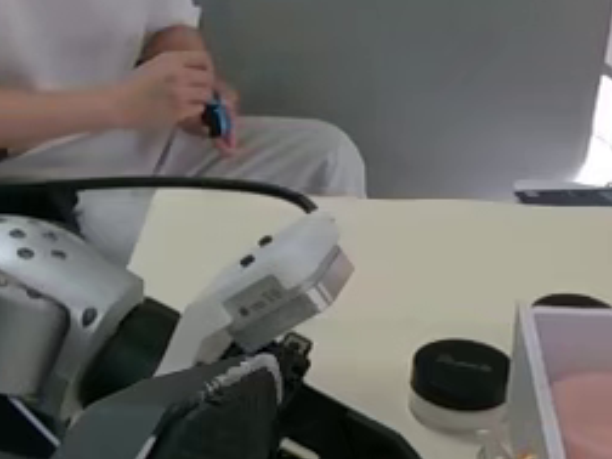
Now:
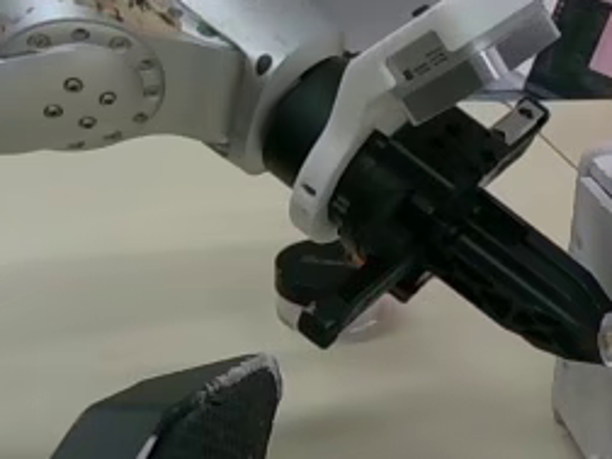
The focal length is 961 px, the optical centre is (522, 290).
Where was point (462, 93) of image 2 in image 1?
moved
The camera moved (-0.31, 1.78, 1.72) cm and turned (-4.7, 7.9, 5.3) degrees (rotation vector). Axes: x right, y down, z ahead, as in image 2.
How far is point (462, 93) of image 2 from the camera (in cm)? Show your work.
Same point in image 1: it moved, so can't triangulate
Depth by eye ≈ 28.5 cm
